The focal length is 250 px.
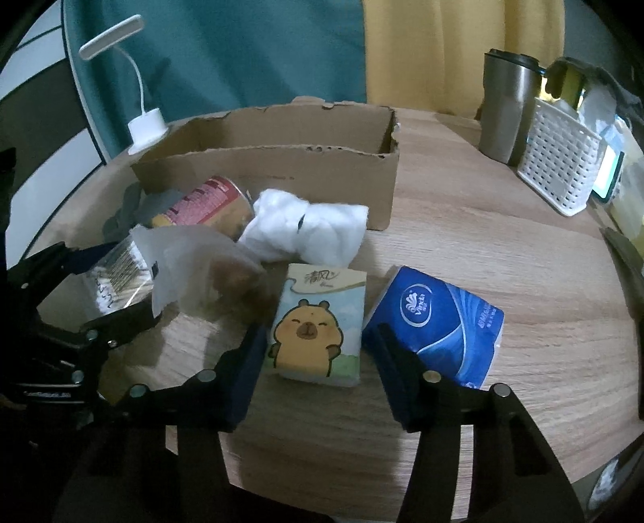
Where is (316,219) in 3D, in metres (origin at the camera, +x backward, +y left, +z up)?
(-0.156, 0.001, 0.028)

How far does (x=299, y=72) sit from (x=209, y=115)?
0.262 m

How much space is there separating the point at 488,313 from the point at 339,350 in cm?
8.8

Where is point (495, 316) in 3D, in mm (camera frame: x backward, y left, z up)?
(-114, -101, -30)

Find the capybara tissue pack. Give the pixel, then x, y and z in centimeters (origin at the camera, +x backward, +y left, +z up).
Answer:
[318, 330], at (-11.6, 0.0, -3.2)

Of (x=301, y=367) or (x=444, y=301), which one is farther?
(x=444, y=301)

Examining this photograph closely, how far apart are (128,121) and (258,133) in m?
0.591

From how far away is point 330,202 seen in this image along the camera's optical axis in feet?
0.581

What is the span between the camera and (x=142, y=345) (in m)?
0.142

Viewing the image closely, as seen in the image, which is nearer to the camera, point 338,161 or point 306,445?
point 306,445

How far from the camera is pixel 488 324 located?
11.2 cm

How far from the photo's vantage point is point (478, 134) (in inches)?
12.91

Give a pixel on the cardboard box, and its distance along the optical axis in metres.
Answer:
(282, 169), 0.162 metres

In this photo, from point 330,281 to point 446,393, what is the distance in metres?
0.085

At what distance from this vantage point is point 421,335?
11.7 centimetres

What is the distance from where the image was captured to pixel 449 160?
0.263m

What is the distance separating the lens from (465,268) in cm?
15.9

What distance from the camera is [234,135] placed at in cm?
27.2

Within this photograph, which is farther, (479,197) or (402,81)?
(402,81)
